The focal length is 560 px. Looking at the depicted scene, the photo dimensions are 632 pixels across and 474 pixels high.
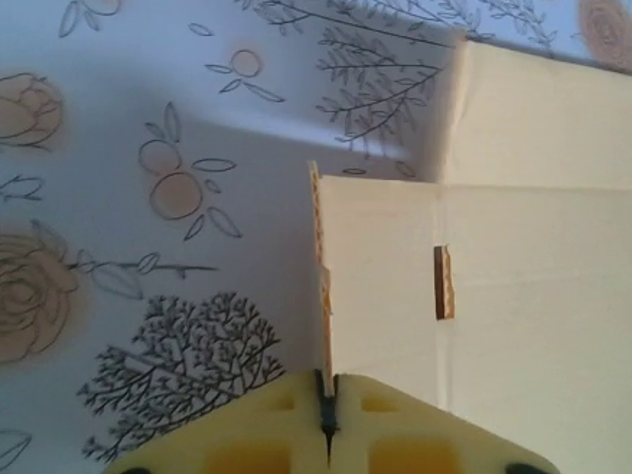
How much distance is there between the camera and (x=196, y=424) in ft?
0.25

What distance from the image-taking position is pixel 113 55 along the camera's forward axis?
132mm

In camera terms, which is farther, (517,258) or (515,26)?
(515,26)

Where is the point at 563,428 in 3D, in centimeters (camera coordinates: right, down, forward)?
(7.8, 6.0, 18.0)

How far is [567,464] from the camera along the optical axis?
7.09 inches

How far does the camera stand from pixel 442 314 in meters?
0.16

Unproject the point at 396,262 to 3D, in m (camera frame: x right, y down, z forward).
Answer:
(0.022, 0.007, 0.152)

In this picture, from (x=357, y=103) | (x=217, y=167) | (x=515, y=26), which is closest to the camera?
(x=217, y=167)

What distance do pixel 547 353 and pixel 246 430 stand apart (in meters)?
0.14

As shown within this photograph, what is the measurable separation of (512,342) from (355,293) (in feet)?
0.20

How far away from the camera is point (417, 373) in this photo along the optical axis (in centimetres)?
15.4

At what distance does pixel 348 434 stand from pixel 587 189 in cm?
16.0

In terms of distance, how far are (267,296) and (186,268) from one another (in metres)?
0.02

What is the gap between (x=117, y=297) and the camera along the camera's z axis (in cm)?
12.5

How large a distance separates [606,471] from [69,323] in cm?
17.2

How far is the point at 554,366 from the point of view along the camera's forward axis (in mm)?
181

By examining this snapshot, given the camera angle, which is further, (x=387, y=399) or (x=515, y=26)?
(x=515, y=26)

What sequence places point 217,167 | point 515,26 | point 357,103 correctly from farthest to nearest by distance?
point 515,26
point 357,103
point 217,167

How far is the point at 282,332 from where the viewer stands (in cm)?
14.3

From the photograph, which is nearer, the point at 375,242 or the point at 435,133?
the point at 375,242

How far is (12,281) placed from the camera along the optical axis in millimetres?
115

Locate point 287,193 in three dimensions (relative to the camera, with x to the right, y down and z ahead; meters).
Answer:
(-0.007, -0.012, 0.150)

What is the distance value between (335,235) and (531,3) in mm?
146
